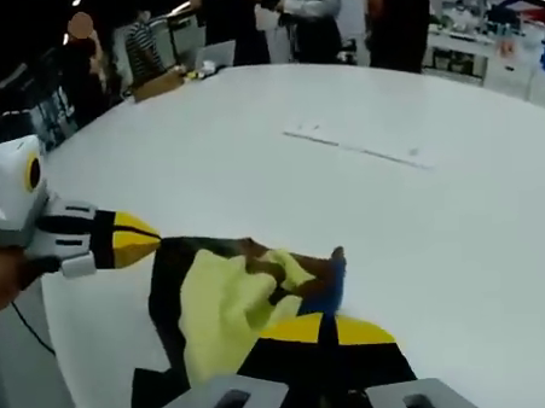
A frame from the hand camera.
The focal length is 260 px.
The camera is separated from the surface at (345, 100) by 58 cm.
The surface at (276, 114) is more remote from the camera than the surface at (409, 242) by 34 cm.
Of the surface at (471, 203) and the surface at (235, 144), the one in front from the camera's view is the surface at (471, 203).
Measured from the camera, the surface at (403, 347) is 17 cm away.
